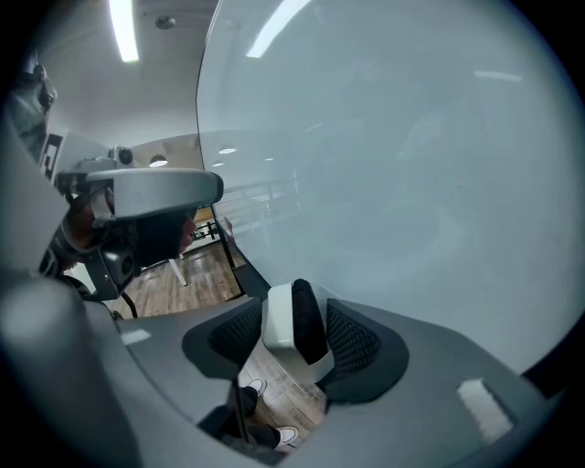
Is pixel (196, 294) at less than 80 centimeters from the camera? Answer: nope
